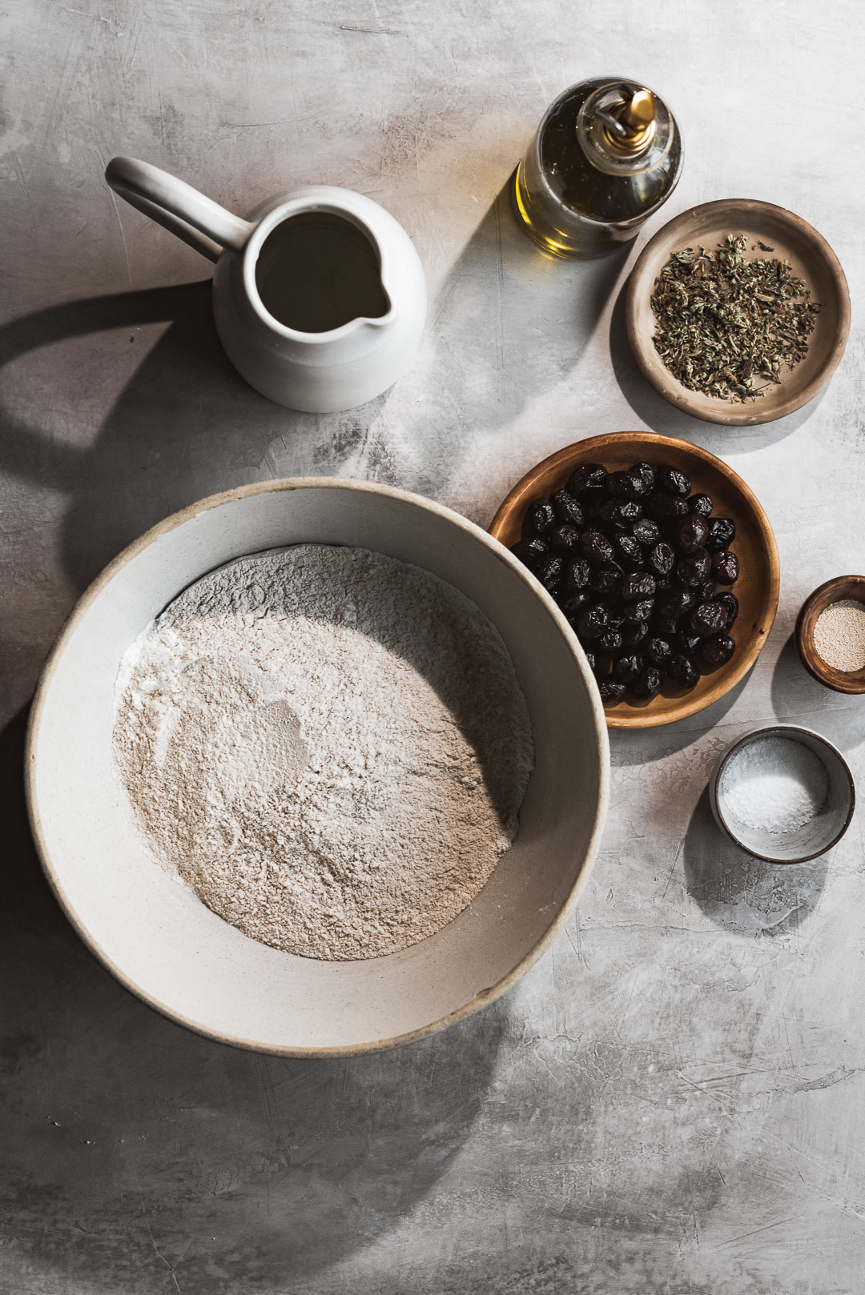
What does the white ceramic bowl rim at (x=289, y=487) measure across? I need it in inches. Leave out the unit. 9.7
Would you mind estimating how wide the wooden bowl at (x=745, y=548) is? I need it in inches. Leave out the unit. 5.7
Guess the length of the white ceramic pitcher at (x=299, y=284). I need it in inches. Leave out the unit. 6.6
